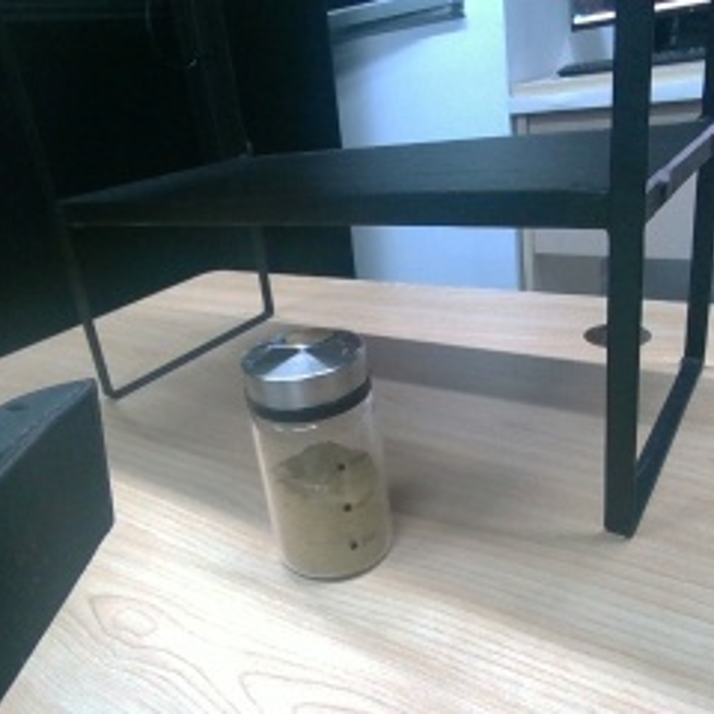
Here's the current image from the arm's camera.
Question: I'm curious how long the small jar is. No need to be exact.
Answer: 15 centimeters.

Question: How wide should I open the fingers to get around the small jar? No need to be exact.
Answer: 7 centimeters.

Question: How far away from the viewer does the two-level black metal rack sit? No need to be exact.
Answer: 35 centimeters.

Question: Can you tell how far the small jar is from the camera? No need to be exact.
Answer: 35 centimeters.

